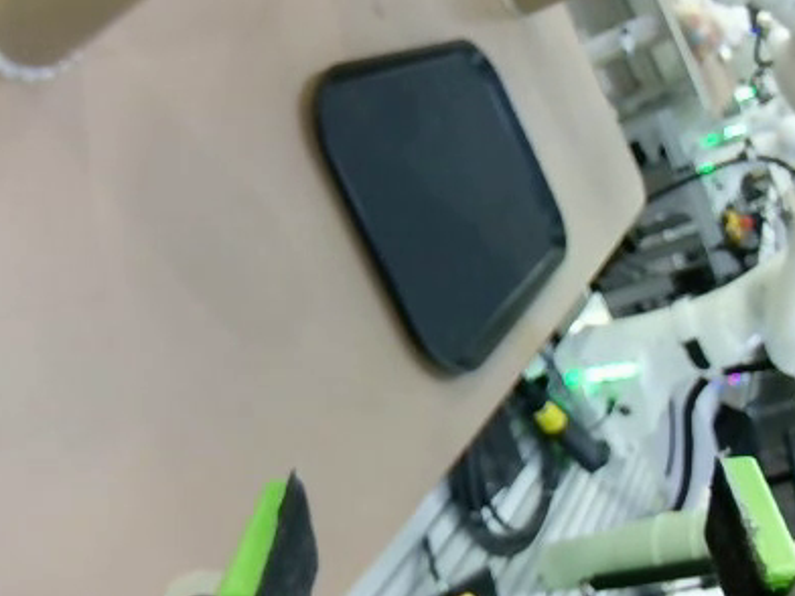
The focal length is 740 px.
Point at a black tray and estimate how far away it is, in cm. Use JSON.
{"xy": [422, 142], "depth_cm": 65.2}
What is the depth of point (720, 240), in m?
2.395
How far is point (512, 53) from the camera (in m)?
0.897
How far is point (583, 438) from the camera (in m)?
0.960
